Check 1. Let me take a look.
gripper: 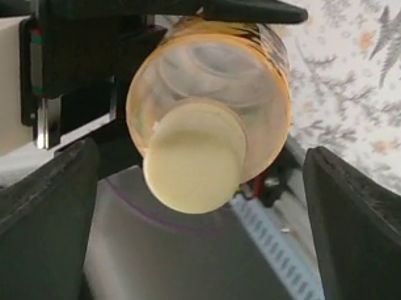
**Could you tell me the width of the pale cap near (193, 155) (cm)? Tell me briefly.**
Probably around 3.0cm.

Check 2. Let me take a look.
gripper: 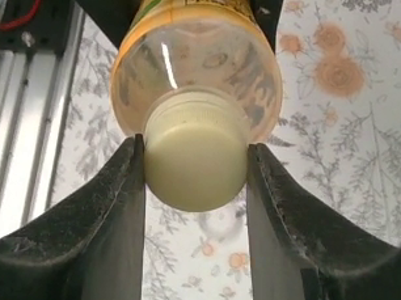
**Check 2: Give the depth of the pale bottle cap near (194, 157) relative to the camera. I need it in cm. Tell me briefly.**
Approximately 13.7cm.

